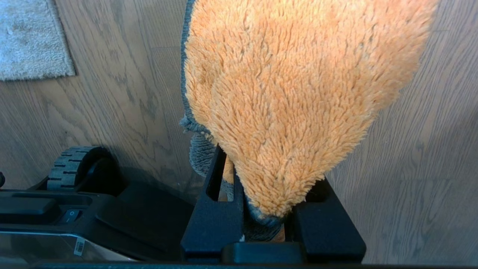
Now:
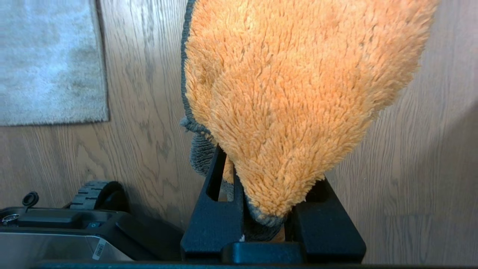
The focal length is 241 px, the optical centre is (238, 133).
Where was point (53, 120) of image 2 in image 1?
[4, 77]
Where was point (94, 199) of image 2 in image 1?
[73, 174]
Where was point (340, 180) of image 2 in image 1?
[357, 144]
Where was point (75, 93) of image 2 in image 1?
[21, 39]
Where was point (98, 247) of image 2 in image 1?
[77, 245]
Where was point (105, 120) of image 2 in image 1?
[71, 74]
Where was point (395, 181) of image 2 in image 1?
[421, 145]
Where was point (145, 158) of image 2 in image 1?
[128, 119]
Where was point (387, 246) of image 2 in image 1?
[396, 207]
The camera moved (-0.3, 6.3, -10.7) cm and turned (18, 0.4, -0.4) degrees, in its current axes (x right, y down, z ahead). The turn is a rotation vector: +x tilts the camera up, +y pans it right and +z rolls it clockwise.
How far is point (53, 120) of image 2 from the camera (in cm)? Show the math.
Same point in image 1: (4, 77)
Lens distortion: small
With the camera's turn undone = (4, 77) rotated by (-18, -0.4, 0.4) degrees = (6, 152)
Shift in x = 6 − 53 = -47 px
Pixels from centre = 6 − 238 = -232 px
Depth = (focal length × move right − pixels from centre × move ahead) / shift = (241 × (-0.3) − (-232) × (-10.7)) / (-47) = (-72.3 − 2482.4) / (-47) = -2554.7 / (-47) = 54.4 cm
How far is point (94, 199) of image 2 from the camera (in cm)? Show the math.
Same point in image 1: (73, 174)
Lens distortion: small
With the camera's turn undone = (73, 174) rotated by (-18, -0.4, 0.4) degrees = (51, 258)
Shift in y = 258 − 199 = 59 px
Pixels from centre = 258 − 133 = 125 px
Depth = (focal length × move down − pixels from centre × move ahead) / shift = (241 × 6.3 − 125 × (-10.7)) / 59 = (1518.3 − (-1337.5)) / 59 = 2855.8 / 59 = 48.4 cm
